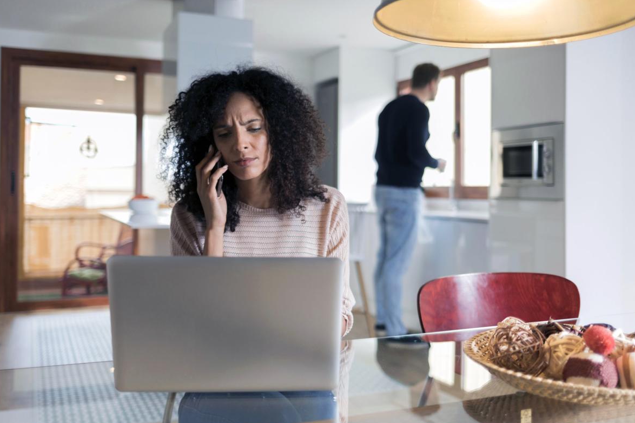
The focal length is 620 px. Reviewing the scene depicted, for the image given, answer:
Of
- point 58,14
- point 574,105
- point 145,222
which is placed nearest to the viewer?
point 574,105

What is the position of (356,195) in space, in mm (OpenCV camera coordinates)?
(354, -146, 5667)

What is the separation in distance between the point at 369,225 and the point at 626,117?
7.03 feet

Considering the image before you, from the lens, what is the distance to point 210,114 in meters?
1.65

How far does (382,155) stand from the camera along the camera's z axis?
3808mm

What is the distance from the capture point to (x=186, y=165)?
68.4 inches

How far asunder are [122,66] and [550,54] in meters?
3.73

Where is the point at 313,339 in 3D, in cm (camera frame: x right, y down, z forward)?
(0, 18, 86)

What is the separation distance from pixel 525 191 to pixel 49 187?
3922mm

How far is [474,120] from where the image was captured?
4.76 meters

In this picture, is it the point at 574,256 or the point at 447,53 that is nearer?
the point at 574,256

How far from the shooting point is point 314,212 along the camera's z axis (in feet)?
5.65

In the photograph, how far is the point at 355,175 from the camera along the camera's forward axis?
5.65 m

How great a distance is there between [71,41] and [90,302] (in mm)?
2187

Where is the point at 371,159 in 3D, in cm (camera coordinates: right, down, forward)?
(50, -48, 572)

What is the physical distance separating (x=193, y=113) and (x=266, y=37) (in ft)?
12.4

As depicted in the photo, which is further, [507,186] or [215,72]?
[507,186]

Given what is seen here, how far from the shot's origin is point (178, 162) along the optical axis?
176 centimetres

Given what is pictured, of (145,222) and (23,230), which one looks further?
(23,230)

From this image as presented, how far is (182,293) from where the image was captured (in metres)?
0.84

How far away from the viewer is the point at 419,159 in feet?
12.1

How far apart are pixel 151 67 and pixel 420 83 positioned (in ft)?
8.88

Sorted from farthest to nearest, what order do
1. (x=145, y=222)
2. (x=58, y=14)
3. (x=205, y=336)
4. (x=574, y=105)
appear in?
(x=58, y=14), (x=145, y=222), (x=574, y=105), (x=205, y=336)
